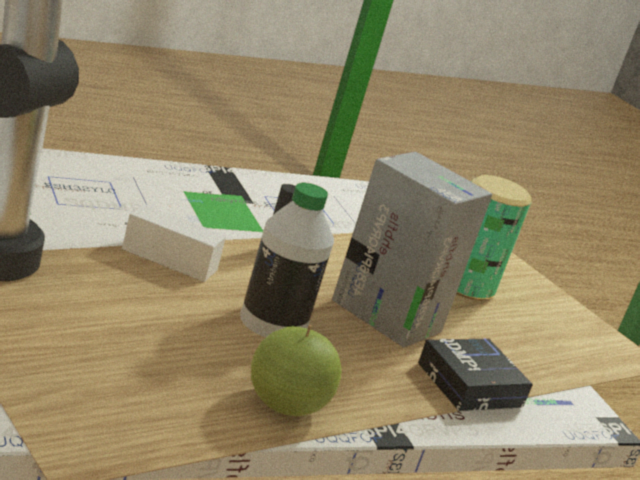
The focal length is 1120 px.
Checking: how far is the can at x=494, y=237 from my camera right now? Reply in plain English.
By my estimate, the can at x=494, y=237 is 1170 millimetres from the camera.
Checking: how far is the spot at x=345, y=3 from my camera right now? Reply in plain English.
By my estimate, the spot at x=345, y=3 is 4006 millimetres from the camera.
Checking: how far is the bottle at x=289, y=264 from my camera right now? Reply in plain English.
By my estimate, the bottle at x=289, y=264 is 986 millimetres from the camera.
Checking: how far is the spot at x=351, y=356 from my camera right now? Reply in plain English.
By my estimate, the spot at x=351, y=356 is 1029 millimetres from the camera.
